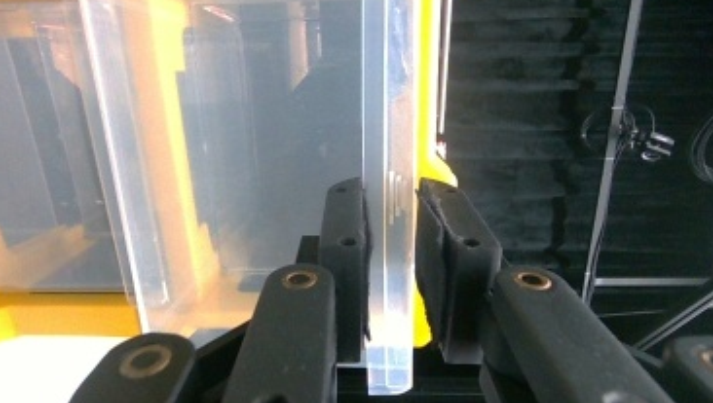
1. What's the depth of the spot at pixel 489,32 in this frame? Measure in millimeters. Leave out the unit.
1921
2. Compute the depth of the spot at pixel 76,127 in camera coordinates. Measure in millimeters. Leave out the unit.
158
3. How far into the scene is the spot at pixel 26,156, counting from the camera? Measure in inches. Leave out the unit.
6.4
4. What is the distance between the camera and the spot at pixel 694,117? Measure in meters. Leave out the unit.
1.918
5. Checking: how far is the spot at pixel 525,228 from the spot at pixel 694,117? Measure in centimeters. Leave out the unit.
89.4
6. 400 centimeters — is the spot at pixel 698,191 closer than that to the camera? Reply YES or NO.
YES
